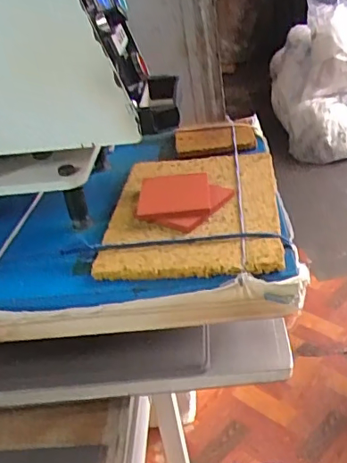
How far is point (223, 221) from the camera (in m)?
0.554
